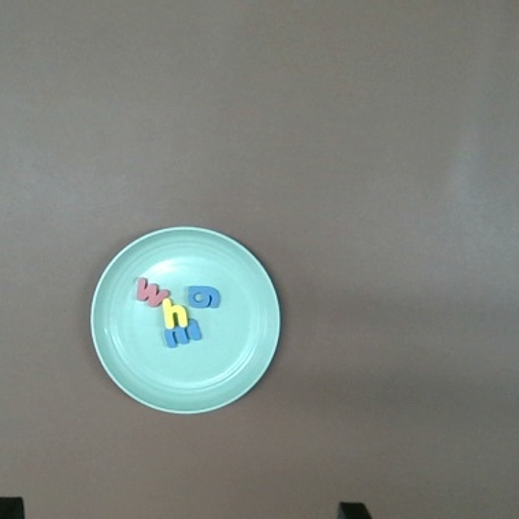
I need the width of the round pale mint-green plate @ (193,375). Answer in metres. Round it. 0.20 m
Range to the round pale mint-green plate @ (193,375), in metres? Round it. 0.59 m
